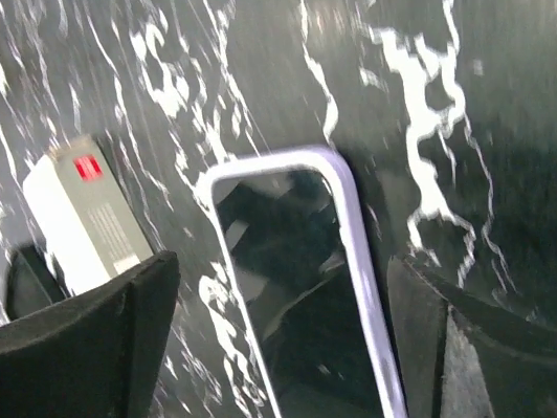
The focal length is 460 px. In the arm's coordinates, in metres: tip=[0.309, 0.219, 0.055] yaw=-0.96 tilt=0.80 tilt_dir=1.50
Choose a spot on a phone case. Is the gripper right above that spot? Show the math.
Phone case: pixel (318, 159)
Where the gripper would land: (332, 231)
Gap right in the image ≈ -0.007 m
Gap up in the image ≈ 0.027 m
Image right, in the arm's axes = (cos(yaw), sin(yaw)) = (cos(-0.96), sin(-0.96)) = (0.574, -0.819)
Image up, in the arm's axes = (-sin(yaw), cos(yaw)) = (0.819, 0.574)
Move = gap right × image right + gap up × image up = -0.007 × (0.574, -0.819) + 0.027 × (0.819, 0.574) = (0.018, 0.021) m
Goal = tip + move = (0.309, 0.219) + (0.018, 0.021) = (0.327, 0.240) m
Distance to move = √(0.018² + 0.021²) = 0.028 m
Lined up (within 0.02 m)? 0.028 ≥ 0.02, so no
